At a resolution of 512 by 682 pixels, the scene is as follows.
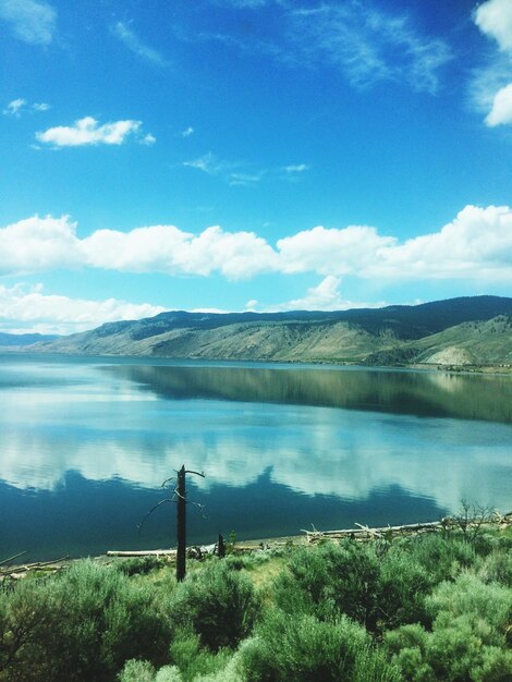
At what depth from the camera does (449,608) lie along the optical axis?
29.9 ft

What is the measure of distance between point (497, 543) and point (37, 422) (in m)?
60.2

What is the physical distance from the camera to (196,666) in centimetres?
834

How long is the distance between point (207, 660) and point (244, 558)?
10.8 meters

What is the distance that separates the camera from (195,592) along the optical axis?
10.5 m

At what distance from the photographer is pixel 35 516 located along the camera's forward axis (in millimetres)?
27984

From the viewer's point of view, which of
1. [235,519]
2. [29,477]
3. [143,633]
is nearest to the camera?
[143,633]

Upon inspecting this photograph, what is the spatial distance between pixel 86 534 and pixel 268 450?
25.1m

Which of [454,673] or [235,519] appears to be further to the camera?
[235,519]

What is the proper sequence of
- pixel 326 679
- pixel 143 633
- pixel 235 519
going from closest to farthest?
1. pixel 326 679
2. pixel 143 633
3. pixel 235 519

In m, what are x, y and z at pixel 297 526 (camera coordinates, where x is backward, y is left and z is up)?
(-27.64, -2.42, -10.72)

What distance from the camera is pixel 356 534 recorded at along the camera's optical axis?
2458cm

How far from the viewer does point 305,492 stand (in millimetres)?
34250

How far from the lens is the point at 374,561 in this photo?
1088 centimetres

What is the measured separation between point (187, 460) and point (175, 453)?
3.27 metres

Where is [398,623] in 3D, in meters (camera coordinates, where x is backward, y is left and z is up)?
(-9.48, -2.81, -5.60)

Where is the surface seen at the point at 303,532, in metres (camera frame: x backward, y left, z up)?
(-26.88, -2.66, -10.73)

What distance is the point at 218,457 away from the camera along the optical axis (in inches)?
1783

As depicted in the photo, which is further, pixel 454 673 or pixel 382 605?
pixel 382 605

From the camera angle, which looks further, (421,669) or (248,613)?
(248,613)

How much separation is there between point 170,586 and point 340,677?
916cm

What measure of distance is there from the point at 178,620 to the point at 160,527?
59.8ft

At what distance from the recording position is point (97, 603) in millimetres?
8719
